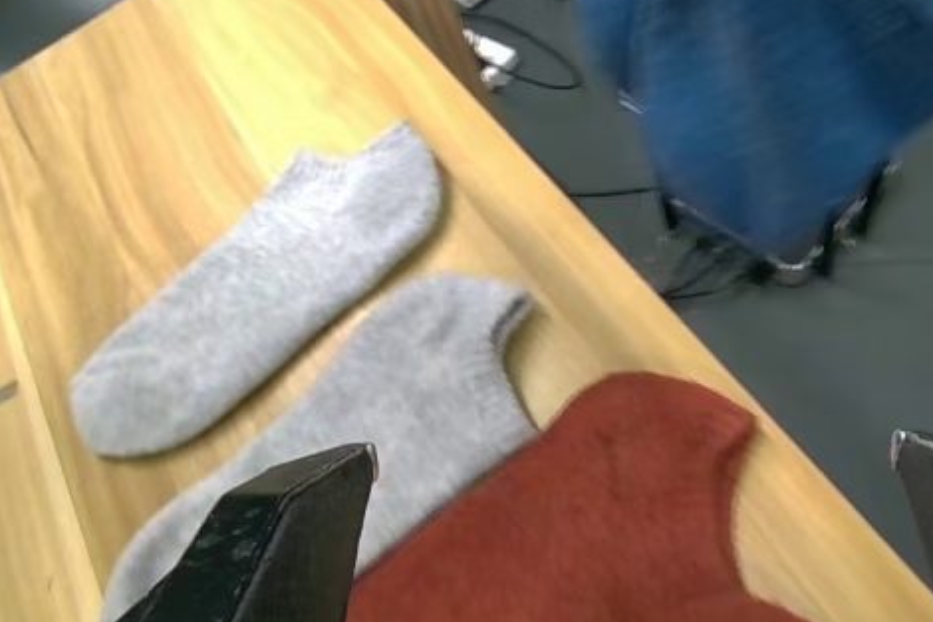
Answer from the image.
Length of the grey sock @ x=334, y=223 (longest side)? (in cm) A rough figure will do.
Answer: 18
Give me the range from the camera to the grey sock @ x=334, y=223. (in cm) A rough figure will do.
Answer: 34
